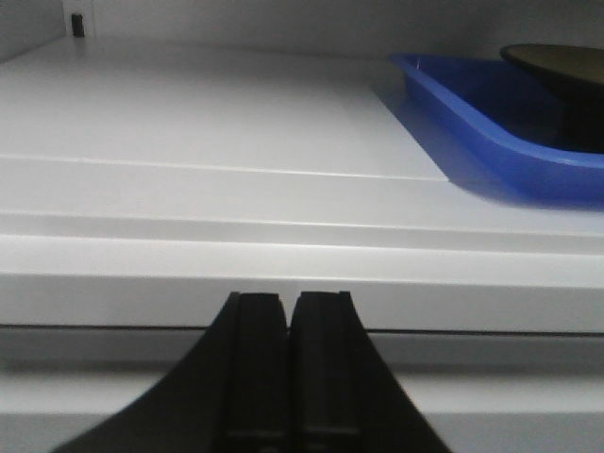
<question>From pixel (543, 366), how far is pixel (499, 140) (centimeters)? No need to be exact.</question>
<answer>11 cm</answer>
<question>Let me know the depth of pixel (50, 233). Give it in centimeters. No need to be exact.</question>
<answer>19 cm</answer>
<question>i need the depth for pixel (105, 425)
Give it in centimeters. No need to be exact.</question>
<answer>7 cm</answer>
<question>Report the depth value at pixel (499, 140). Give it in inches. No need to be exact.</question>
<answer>10 in</answer>
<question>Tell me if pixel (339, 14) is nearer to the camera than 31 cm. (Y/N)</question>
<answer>N</answer>
